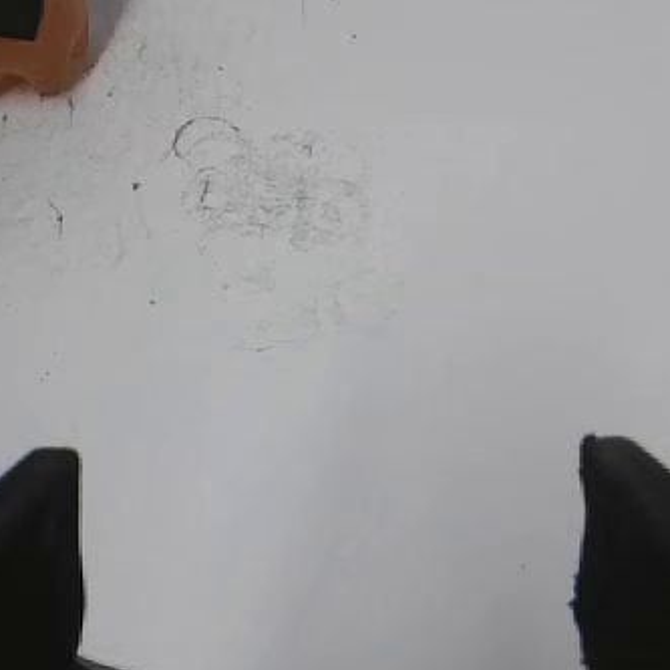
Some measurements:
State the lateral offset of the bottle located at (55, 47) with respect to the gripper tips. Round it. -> left by 0.11 meters
